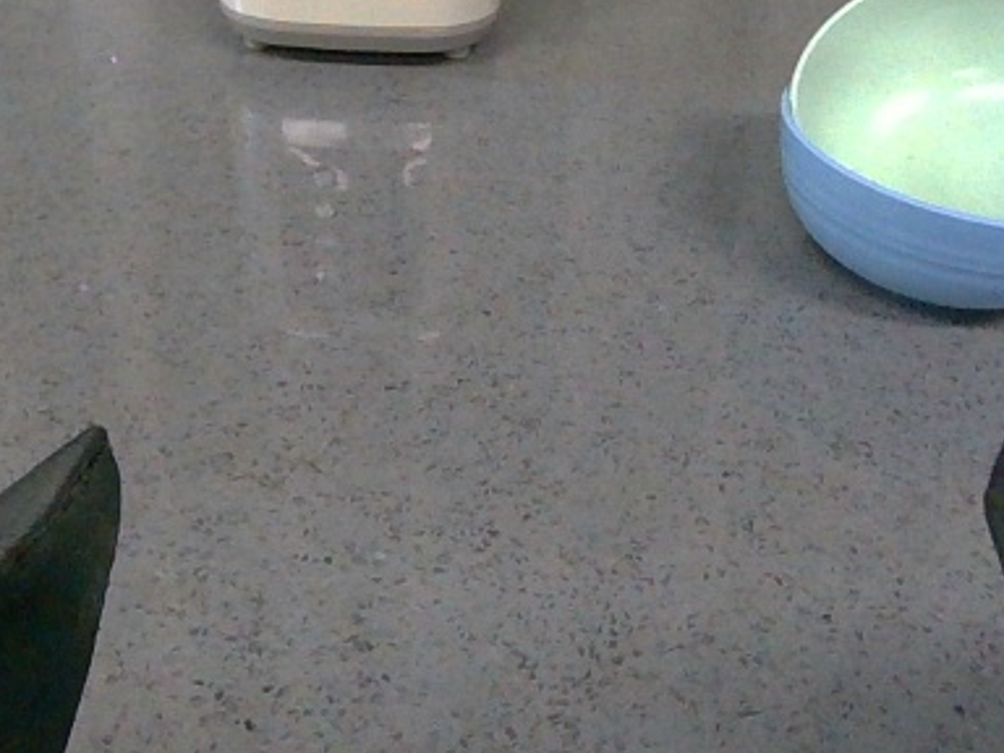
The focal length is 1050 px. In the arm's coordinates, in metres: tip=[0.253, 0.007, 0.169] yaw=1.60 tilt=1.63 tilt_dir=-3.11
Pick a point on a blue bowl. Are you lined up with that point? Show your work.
Blue bowl: pixel (937, 257)
Where the gripper would land, going straight down: below the picture
Error right in the picture ≈ 0.159 m
Error up in the picture ≈ 0.229 m
Picture right, in the arm's axes = (cos(yaw), sin(yaw)) = (cos(1.60), sin(1.60)) = (-0.029, 1.000)
Picture up, in the arm's axes = (-sin(yaw), cos(yaw)) = (-1.000, -0.029)
Move = error right × picture right + error up × picture up = 0.159 × (-0.029, 1.000) + 0.229 × (-1.000, -0.029) = (-0.234, 0.152) m
Goal = tip + move = (0.253, 0.007) + (-0.234, 0.152) = (0.019, 0.159) m
Length of the move = √((-0.234)² + 0.152²) = 0.279 m
Lined up (within 0.02 m)? 0.279 ≥ 0.02, so no
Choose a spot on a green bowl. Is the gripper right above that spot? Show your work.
Green bowl: pixel (1002, 87)
Where the gripper would land, going straight down: below the picture
Error right in the picture ≈ 0.217 m
Error up in the picture ≈ 0.321 m
Picture right, in the arm's axes = (cos(yaw), sin(yaw)) = (cos(1.60), sin(1.60)) = (-0.029, 1.000)
Picture up, in the arm's axes = (-sin(yaw), cos(yaw)) = (-1.000, -0.029)
Move = error right × picture right + error up × picture up = 0.217 × (-0.029, 1.000) + 0.321 × (-1.000, -0.029) = (-0.327, 0.208) m
Goal = tip + move = (0.253, 0.007) + (-0.327, 0.208) = (-0.074, 0.215) m
Length of the move = √((-0.327)² + 0.208²) = 0.388 m
Lined up (within 0.02 m)? 0.388 ≥ 0.02, so no
